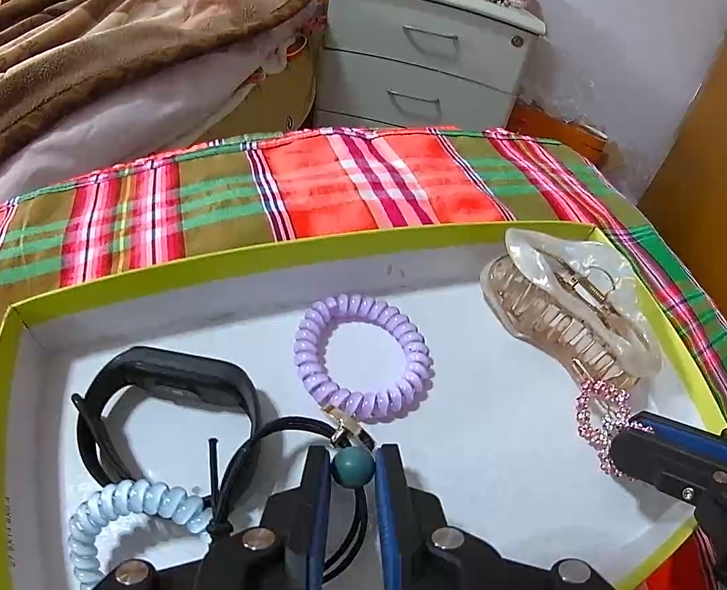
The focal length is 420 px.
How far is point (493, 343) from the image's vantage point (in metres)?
0.17

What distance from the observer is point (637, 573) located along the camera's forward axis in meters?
0.09

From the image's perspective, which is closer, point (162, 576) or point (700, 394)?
point (162, 576)

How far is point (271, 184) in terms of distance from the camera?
0.22 m

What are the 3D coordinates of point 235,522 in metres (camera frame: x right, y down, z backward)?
(-0.039, 0.069, -0.109)

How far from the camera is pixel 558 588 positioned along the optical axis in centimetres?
5.6

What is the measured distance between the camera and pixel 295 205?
207 millimetres

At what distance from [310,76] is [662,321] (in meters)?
0.78

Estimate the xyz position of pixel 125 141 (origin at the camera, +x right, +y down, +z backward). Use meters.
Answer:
(-0.249, -0.172, -0.370)

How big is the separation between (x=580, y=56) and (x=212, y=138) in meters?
1.03

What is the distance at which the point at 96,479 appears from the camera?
0.10m

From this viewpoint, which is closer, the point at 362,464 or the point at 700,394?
the point at 362,464

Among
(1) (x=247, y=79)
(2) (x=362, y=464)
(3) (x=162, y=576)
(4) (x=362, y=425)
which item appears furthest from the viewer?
(1) (x=247, y=79)

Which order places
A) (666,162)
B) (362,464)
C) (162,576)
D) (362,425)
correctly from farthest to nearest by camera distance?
(666,162)
(362,425)
(362,464)
(162,576)

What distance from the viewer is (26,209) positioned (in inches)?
7.21

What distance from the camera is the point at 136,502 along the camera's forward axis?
8.8cm

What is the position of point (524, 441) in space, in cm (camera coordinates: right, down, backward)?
(6.3, 5.5, -14.5)

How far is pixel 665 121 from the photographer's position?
0.96 m

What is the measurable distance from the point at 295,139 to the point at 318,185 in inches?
2.14

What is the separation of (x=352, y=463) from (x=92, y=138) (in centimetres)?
40.6

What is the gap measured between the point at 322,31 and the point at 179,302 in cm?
75.8

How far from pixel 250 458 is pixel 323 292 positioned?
7.5cm

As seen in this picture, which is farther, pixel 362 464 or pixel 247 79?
pixel 247 79
